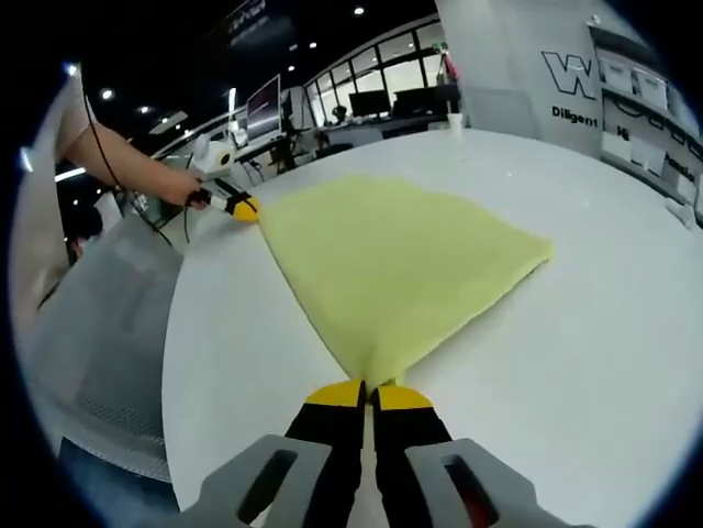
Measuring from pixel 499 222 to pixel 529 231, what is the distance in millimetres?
36

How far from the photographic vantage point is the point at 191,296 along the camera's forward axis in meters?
0.24

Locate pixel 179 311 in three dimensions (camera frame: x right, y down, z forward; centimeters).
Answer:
(-23.3, 4.6, 22.2)

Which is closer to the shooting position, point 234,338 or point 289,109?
point 234,338

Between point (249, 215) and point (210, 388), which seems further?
point (249, 215)

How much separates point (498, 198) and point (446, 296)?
20.1cm

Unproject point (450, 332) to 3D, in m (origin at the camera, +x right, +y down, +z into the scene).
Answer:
(0.052, 0.035, 0.130)

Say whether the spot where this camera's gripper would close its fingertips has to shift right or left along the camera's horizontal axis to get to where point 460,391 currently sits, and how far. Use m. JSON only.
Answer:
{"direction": "right", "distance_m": 0.041}

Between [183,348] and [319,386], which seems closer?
[319,386]

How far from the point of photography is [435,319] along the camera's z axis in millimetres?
142

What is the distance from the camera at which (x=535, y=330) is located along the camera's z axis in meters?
0.12

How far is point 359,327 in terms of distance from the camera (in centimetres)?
15.3

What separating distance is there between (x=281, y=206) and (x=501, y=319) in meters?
0.37

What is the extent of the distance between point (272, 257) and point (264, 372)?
5.94 inches

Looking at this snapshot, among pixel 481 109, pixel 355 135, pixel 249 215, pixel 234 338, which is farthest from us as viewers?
pixel 355 135

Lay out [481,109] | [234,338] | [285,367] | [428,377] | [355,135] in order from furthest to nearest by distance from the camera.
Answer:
[355,135]
[481,109]
[234,338]
[285,367]
[428,377]

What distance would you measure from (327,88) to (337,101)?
52.3 centimetres

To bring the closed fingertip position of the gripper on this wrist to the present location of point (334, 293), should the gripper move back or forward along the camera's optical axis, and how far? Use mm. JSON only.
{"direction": "forward", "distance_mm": 57}

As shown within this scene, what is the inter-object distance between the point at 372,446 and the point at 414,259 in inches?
5.79

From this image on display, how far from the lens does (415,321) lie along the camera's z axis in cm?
14.4

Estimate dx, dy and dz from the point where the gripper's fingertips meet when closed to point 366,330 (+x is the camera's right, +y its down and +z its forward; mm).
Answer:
(-10, -19, 21)

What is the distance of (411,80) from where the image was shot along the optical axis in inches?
113.01

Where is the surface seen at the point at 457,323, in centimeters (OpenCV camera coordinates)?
(5.8, 3.0, 13.5)

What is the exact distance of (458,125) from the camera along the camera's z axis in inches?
30.41

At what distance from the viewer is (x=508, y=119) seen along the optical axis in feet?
2.71

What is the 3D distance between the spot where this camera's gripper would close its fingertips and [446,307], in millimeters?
58

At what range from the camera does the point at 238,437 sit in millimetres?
103
